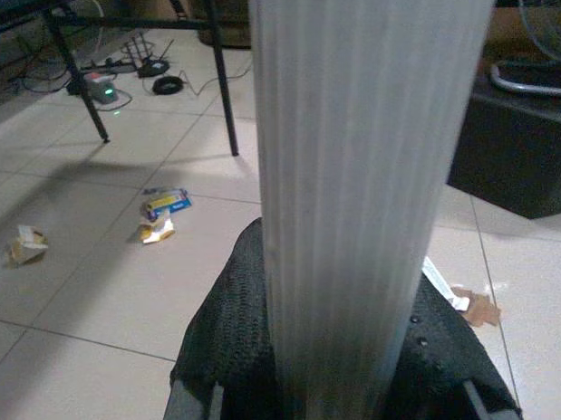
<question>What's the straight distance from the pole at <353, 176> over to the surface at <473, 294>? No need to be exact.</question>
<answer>97 cm</answer>
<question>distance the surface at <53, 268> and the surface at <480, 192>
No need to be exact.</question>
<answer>126 cm</answer>
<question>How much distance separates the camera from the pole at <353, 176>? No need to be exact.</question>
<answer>5 cm</answer>
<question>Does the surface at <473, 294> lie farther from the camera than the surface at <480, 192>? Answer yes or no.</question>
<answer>no</answer>
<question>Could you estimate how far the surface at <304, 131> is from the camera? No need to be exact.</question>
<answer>5 cm</answer>
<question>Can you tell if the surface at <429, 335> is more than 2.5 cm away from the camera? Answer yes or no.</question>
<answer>yes</answer>
